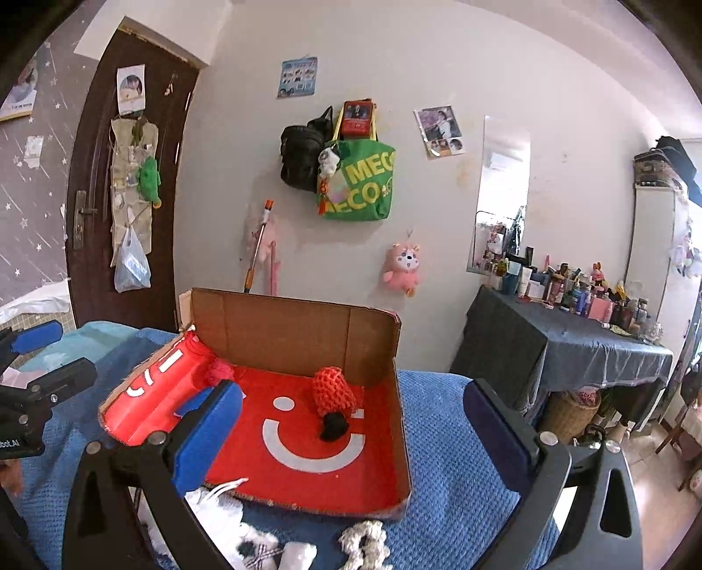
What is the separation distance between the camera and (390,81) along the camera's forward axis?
1.029 m

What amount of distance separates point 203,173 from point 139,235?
1.699 ft

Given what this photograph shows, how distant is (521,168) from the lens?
1.097 m

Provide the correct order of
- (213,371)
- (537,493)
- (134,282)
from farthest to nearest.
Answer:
(134,282), (213,371), (537,493)

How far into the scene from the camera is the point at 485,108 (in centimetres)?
101.7

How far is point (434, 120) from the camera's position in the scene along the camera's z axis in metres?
1.080

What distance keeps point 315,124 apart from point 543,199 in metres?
1.268

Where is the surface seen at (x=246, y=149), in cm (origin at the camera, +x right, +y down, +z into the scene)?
(-56.9, -84.3, 120.4)

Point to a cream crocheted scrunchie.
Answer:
[362, 544]

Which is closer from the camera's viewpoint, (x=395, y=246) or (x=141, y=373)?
(x=141, y=373)

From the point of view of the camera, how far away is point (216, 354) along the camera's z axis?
0.442 m

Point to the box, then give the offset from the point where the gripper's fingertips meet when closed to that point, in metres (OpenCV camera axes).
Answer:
(290, 333), offset (-0.100, 0.011, 0.293)

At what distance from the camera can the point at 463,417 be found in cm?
37.9

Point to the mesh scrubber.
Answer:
(334, 390)

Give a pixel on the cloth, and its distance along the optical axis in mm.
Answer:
[456, 474], 273 mm

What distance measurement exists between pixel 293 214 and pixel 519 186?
3.973 ft

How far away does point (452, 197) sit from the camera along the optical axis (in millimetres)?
1199

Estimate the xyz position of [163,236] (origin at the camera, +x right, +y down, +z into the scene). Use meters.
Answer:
(-1.138, -0.411, 1.300)

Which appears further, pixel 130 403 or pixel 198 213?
pixel 198 213

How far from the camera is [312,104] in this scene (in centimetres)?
110.5

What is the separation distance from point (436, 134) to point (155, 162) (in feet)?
4.746
